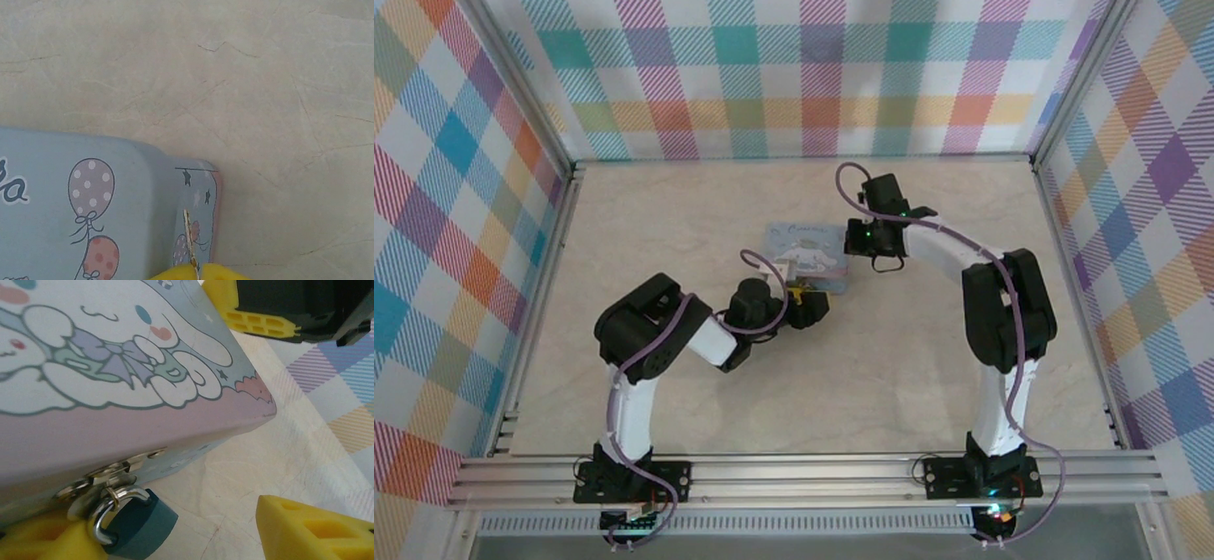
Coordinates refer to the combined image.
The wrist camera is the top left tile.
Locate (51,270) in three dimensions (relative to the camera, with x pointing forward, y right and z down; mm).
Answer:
(89, -38, 36)

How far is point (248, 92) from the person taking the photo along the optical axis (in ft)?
0.519

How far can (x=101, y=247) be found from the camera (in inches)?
3.36

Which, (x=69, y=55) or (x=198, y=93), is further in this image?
(x=69, y=55)

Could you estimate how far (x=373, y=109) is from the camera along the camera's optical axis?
0.139 meters

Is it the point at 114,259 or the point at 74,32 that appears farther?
the point at 74,32

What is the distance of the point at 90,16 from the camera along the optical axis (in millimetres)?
195

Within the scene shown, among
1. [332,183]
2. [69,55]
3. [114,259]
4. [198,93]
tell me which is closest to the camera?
[114,259]

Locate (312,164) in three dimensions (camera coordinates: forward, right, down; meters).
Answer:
(0.144, 0.056, 0.011)

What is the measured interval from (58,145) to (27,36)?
14.7cm

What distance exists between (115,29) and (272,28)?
8.6 centimetres

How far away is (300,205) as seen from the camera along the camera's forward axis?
14.4 cm

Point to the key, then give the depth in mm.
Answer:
(187, 224), 102 mm

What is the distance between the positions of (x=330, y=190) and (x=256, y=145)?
0.038 m

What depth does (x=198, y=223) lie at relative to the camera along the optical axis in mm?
119

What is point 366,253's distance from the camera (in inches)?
5.23

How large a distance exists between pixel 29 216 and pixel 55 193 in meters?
0.011

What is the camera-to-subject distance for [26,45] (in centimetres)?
20.9
